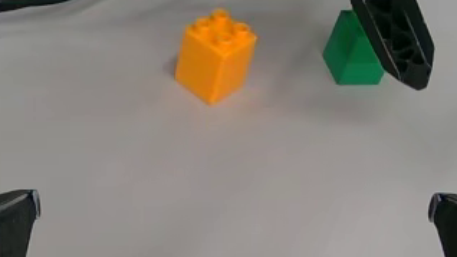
[request] Which way, right or left in the camera view, would the green cube located at 349,58 need to slide to close the horizontal gap with the yellow-orange cube located at 216,53?
[reply] Left
[request] To set a sponge in the opposite half of the image from the green cube located at 349,58, should the robot put it in the left or right half?
[reply] Left
